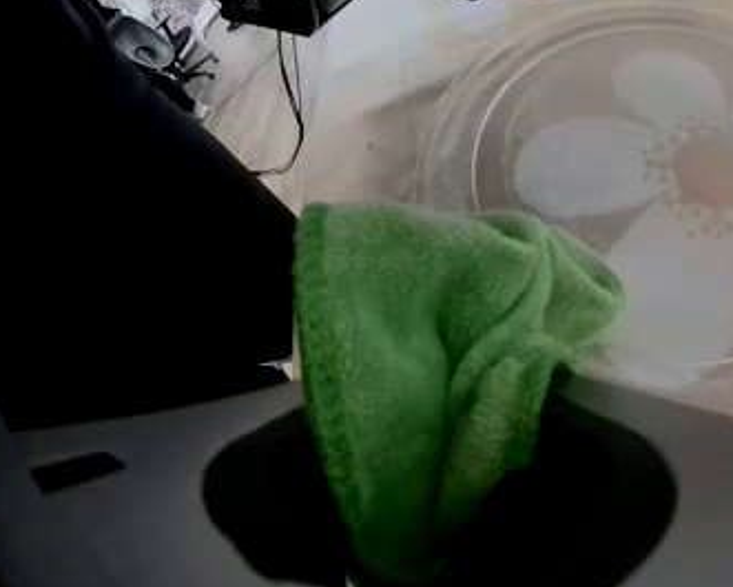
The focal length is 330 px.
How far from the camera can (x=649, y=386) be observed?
9.9cm

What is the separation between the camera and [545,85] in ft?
0.484

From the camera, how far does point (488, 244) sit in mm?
80

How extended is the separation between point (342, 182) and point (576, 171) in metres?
0.141

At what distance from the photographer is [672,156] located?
105 millimetres

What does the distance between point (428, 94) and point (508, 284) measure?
17.3 centimetres

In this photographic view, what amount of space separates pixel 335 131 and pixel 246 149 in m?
1.992

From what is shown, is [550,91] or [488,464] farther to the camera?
[550,91]

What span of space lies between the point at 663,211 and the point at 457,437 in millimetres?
126

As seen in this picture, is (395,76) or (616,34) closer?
(616,34)

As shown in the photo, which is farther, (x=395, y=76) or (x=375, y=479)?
(x=395, y=76)

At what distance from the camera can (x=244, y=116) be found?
2110 millimetres

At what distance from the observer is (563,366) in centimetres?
8.0

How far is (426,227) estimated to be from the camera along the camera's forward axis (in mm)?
79

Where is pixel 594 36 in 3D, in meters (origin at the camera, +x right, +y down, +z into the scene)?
(0.140, -0.156, 0.135)

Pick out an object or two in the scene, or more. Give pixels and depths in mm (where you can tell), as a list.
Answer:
- bunched green cloth [435, 346]: 81 mm
- glass turntable plate [700, 189]

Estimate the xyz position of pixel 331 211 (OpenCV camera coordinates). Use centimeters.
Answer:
(-0.9, -1.9, 7.8)

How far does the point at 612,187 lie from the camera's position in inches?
4.69
